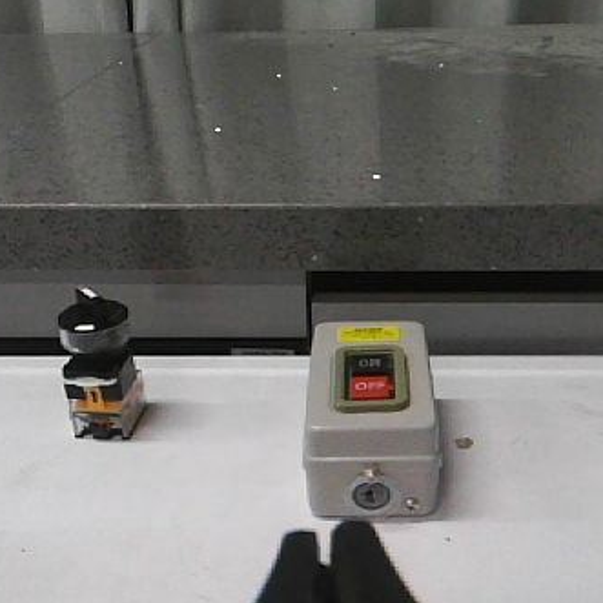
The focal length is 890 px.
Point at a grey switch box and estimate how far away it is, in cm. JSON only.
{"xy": [372, 461], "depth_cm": 37.8}
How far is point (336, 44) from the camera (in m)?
0.913
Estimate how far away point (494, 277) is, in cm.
51.3
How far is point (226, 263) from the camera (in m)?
0.499
